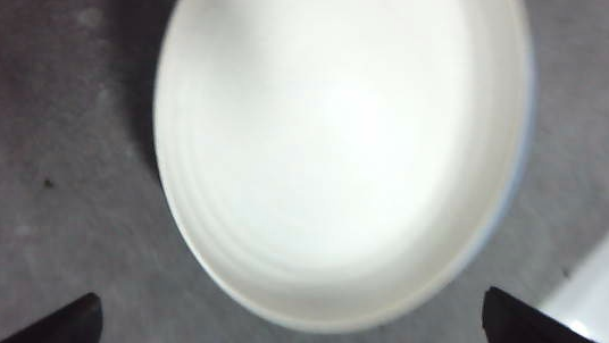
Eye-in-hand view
(1) How far left/right, up/down and in/out from the fingertips is the white plate at (343, 94) in cm?
Solution: Right by 2.3 centimeters, up by 2.2 centimeters, forward by 14.9 centimeters
